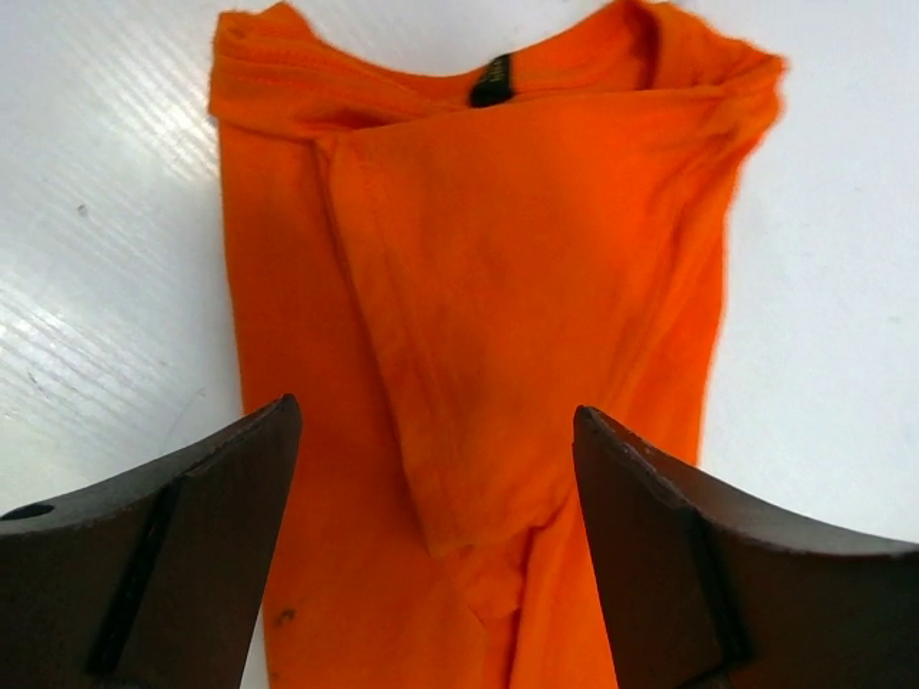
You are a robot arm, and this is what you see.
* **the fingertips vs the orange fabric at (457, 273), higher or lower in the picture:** lower
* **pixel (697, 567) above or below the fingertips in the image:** below
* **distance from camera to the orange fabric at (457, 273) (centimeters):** 21.0
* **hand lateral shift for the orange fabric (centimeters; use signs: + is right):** +0.5
